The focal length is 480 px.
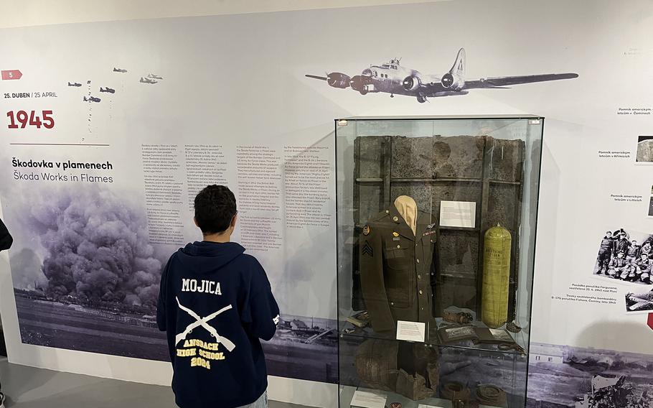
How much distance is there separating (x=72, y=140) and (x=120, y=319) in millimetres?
1437

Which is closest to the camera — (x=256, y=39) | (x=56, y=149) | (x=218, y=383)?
(x=218, y=383)

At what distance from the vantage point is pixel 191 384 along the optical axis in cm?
212

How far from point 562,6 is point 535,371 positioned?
2.17 meters

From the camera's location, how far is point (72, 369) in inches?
157

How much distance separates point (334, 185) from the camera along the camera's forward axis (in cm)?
316

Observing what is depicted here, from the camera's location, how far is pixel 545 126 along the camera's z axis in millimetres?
2748

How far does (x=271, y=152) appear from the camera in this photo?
3240mm

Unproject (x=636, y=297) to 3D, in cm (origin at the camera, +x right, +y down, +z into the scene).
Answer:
(181, 55, 279)

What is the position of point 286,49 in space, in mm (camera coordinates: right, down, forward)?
(-257, -992, 3080)

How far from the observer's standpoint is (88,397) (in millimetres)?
3572

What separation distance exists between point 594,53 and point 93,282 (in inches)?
150

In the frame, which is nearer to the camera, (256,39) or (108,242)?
(256,39)

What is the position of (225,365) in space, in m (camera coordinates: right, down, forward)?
(-0.44, 0.71, 2.09)

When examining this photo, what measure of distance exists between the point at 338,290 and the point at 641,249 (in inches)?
68.9

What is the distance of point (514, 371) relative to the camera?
2564mm

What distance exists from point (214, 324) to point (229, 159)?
5.00 feet

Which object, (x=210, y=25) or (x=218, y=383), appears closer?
(x=218, y=383)

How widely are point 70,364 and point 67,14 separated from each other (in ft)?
9.09

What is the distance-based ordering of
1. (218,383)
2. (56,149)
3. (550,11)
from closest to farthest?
(218,383) < (550,11) < (56,149)

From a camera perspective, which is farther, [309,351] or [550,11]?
[309,351]

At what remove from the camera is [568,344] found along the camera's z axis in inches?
115

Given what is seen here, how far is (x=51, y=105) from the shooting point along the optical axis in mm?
3611
